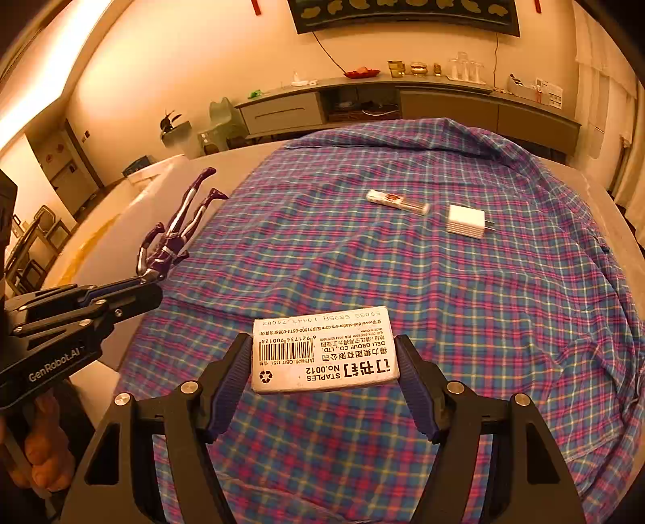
camera-to-point <328, 335> distance - 11 centimetres.
point <407, 367> camera depth - 9 centimetres.
line length point <149, 292> to point <328, 335> - 12 centimetres.
range to point <149, 292> - 13 centimetres.
camera range to point <152, 115> - 192 centimetres.
nearest pick (point <137, 164>, point <350, 444>) - Point <350, 444>.
point <173, 236> camera depth - 15 centimetres.
